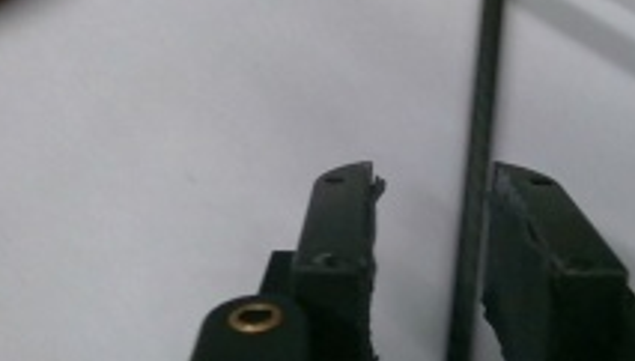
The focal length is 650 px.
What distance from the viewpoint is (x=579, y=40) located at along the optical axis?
0.487ft

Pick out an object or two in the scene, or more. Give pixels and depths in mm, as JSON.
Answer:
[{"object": "chopstick", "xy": [490, 34], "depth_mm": 151}]

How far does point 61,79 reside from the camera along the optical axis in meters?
0.163

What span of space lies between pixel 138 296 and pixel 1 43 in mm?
80

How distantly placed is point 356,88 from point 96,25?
0.229 feet

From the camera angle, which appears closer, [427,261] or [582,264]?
[582,264]

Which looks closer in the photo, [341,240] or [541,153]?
[341,240]

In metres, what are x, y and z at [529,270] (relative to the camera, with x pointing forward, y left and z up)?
(0.078, -0.026, -0.011)

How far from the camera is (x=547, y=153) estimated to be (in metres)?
0.138

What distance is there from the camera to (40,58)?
0.547 feet

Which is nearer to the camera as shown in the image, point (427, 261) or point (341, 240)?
point (341, 240)

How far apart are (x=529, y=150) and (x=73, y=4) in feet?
0.397

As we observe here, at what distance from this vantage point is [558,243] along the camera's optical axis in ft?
0.246

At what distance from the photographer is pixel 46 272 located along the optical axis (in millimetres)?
143

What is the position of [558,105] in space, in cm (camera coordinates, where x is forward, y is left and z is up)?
(14.2, -5.5, 1.7)

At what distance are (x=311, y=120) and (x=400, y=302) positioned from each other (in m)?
0.047

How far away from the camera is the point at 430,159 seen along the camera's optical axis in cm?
14.1

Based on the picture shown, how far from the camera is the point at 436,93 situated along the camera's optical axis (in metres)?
0.148
